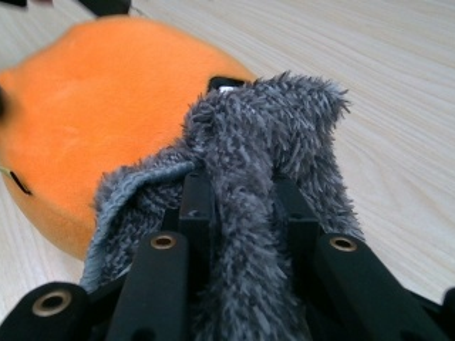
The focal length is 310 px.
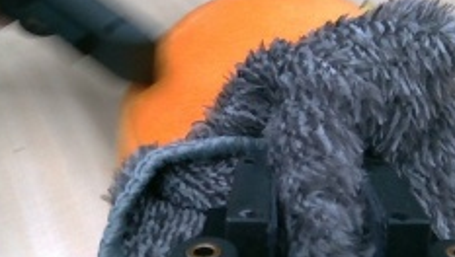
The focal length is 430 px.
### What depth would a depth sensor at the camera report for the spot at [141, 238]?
0.094 meters.

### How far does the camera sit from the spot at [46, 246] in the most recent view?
0.208 meters.

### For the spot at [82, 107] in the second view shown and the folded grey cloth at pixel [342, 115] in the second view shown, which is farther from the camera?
The spot at [82, 107] in the second view shown.

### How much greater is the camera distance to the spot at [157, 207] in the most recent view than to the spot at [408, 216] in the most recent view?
0.031 meters.

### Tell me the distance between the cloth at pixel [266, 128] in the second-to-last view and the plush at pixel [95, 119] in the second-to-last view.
0.071 meters.

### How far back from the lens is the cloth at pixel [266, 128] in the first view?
0.090 meters.

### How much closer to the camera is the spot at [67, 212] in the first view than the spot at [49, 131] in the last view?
0.163 meters.

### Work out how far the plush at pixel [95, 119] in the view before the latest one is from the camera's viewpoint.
0.120 meters.

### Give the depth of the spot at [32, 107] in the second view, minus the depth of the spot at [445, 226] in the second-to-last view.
0.101 meters.

